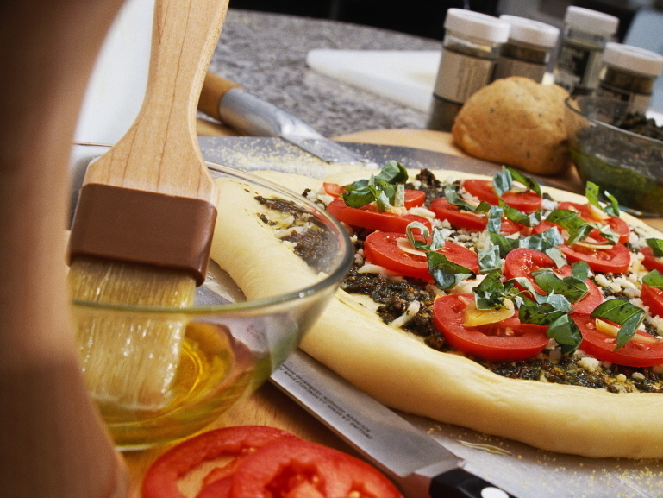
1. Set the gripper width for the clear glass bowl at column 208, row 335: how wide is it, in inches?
~5.1 inches
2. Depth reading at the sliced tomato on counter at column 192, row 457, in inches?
~20.3 inches
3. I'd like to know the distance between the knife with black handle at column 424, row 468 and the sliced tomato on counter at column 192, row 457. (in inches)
~4.1 inches
